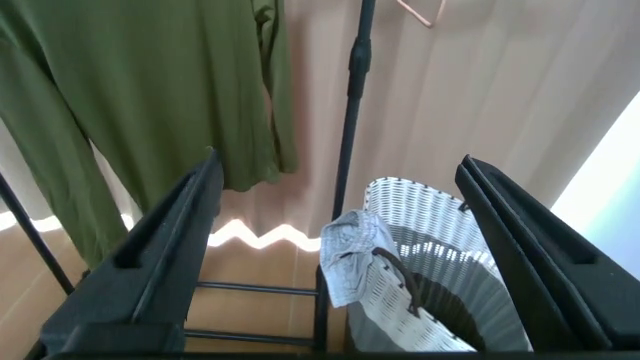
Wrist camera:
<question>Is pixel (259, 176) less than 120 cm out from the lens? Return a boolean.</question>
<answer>True</answer>
